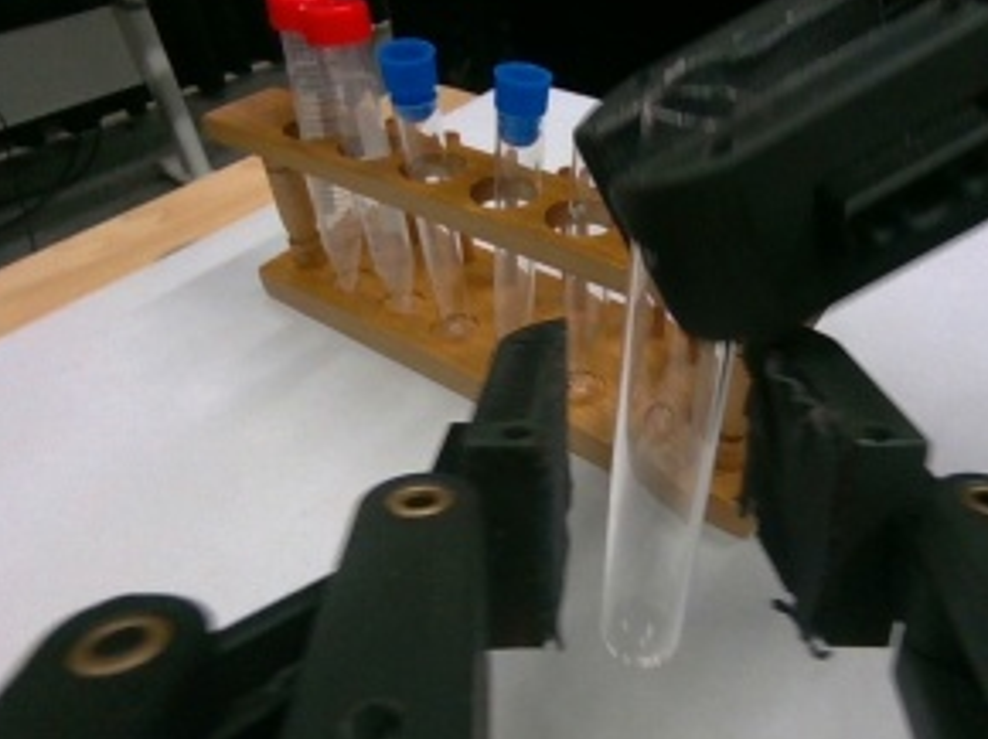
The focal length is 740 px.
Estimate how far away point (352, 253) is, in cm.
31.0
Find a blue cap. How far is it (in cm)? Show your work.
Pixel: (519, 76)
Opposite edges: (522, 63), (522, 144)
Span in the image = 144 - 63 = 81 px
True span ~ 2.3 cm
Depth = focal length * true span / span in the image = 740 * 2.3 / 81 = 21.0 cm
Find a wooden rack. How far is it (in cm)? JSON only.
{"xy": [253, 124], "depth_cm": 27.6}
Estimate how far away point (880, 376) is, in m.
0.29
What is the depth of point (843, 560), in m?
0.08
